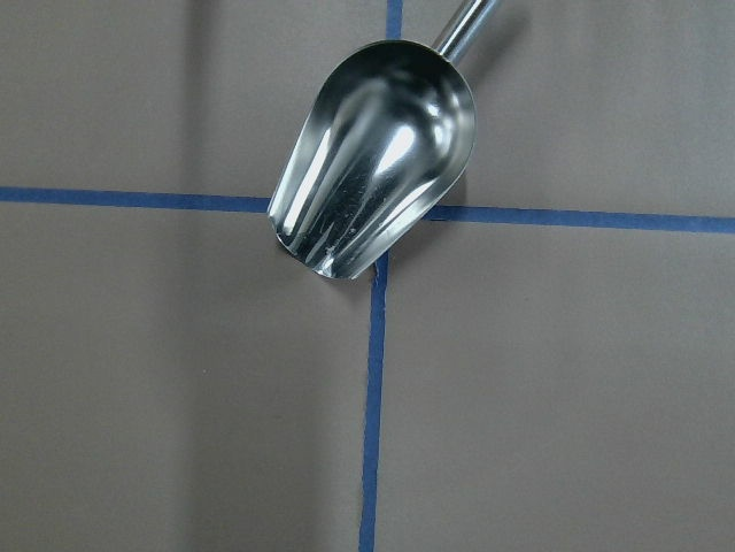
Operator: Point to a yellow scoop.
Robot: Yellow scoop not visible.
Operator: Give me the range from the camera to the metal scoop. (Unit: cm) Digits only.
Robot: 33.1
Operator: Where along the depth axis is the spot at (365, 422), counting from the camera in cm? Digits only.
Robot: 34.8
